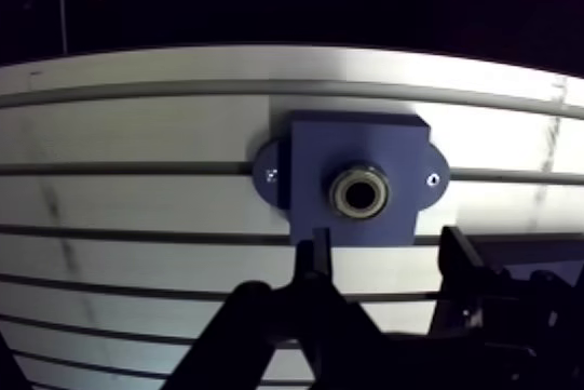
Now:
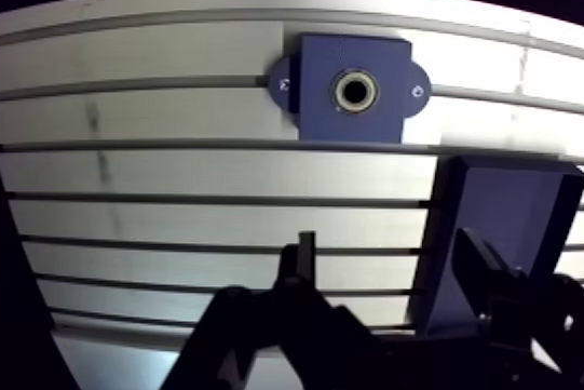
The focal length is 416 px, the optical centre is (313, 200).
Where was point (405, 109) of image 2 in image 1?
[419, 202]
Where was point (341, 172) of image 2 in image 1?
[340, 268]
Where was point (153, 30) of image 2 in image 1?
[112, 106]
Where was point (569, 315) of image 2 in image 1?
on the gripper
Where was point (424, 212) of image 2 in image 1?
[432, 304]
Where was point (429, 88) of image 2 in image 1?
[447, 173]
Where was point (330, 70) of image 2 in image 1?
[328, 161]
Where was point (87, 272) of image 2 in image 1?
[65, 355]
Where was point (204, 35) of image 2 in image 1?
[172, 112]
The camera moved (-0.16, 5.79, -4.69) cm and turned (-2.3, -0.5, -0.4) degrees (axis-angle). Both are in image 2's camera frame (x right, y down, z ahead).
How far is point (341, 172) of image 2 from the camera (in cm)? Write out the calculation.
Match in image 1: (340, 268)
Lens distortion: small
Without the rotation = (340, 268) rotated by (2.3, 0.5, 0.4) degrees = (343, 251)
Shift in y = 251 - 172 = 79 px
Pixels from centre = 251 - 200 = 51 px
Depth = (focal length * move down - pixels from centre * move ahead) / shift = (416 * 5.79 - 51 * (-4.69)) / 79 = (2408.64 - (-239.19)) / 79 = 2647.83 / 79 = 33.5 cm
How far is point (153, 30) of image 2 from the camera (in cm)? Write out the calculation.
Match in image 1: (112, 106)
Lens distortion: too large to triangulate
Depth ≈ 27.0 cm
